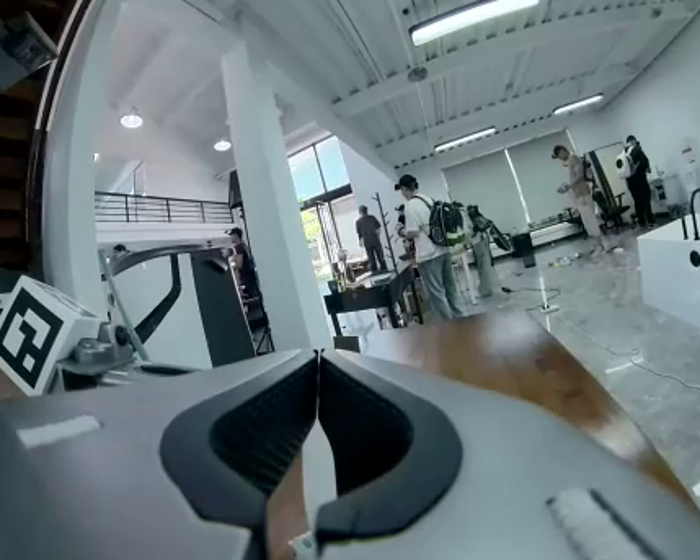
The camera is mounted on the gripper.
Query: Could you estimate how far point (x=211, y=40) is from the camera, in feet? No need to be exact.
Result: 3 feet
Query: Distance between point (x=338, y=25) and point (x=529, y=167) please
Report lengths in feet. No need to be exact.
Result: 13 feet
Query: Please determine whether point (x=482, y=164) is closer to the camera than point (x=291, y=74).
Result: no
